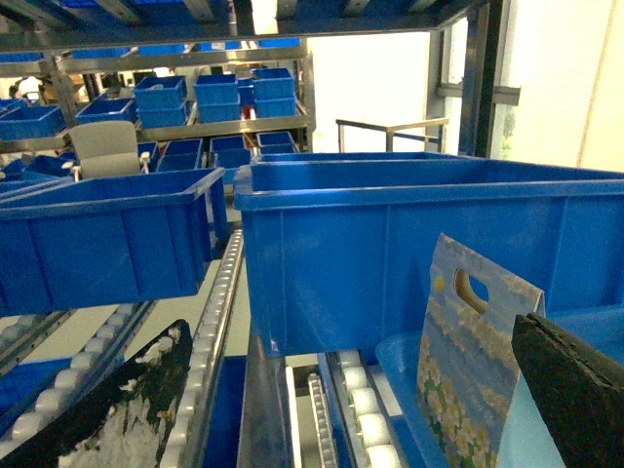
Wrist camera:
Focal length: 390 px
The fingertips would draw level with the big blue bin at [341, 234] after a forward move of 24.6 cm.
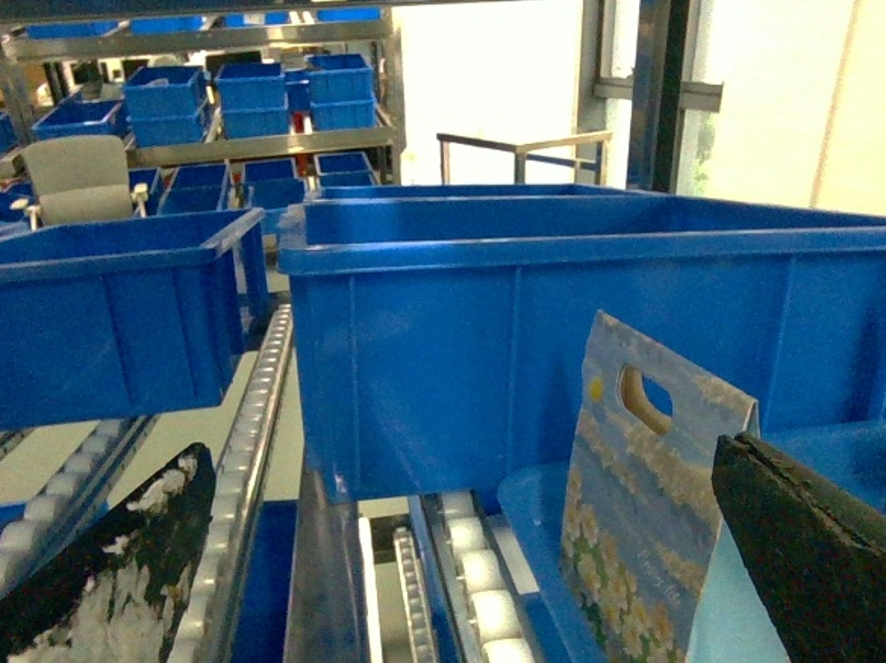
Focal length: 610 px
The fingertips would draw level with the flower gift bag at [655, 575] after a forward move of 8.3 cm.
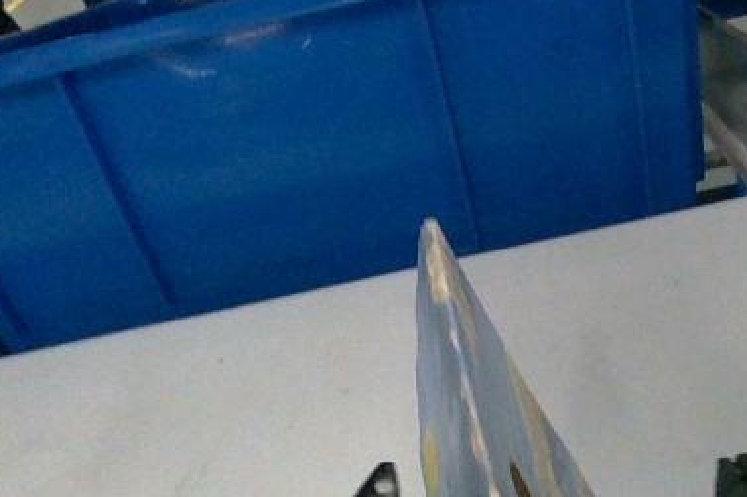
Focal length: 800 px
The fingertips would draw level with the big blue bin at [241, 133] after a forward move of 33.7 cm.
